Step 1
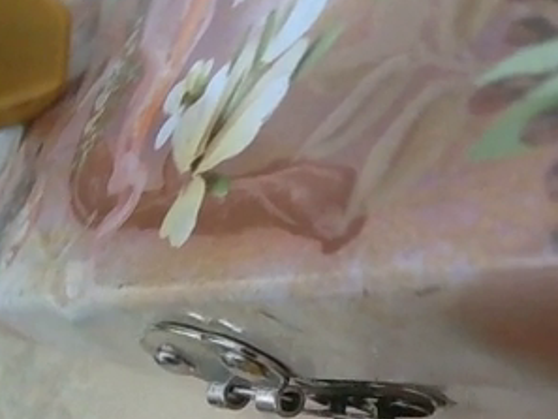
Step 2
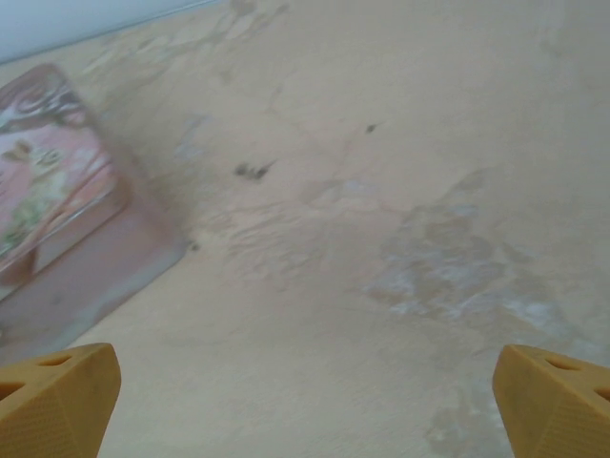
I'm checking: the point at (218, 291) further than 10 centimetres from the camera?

Yes.

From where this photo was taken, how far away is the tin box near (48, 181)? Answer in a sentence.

The z-distance from the camera to the tin box near (48, 181) is 21.7 centimetres.

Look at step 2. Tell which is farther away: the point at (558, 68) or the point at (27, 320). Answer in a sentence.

In terms of distance to the camera, between the point at (558, 68) and the point at (27, 320) the larger belongs to the point at (558, 68).

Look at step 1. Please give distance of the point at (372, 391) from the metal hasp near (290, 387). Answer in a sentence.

Going straight from the point at (372, 391) to the metal hasp near (290, 387) covers 1.1 centimetres.

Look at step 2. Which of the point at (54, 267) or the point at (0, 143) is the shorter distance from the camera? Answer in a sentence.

In the comparison between the point at (54, 267) and the point at (0, 143), the closer to the camera is the point at (54, 267).

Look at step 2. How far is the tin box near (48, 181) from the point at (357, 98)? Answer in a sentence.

The estimated distance from the point at (357, 98) to the tin box near (48, 181) is 23.1 centimetres.

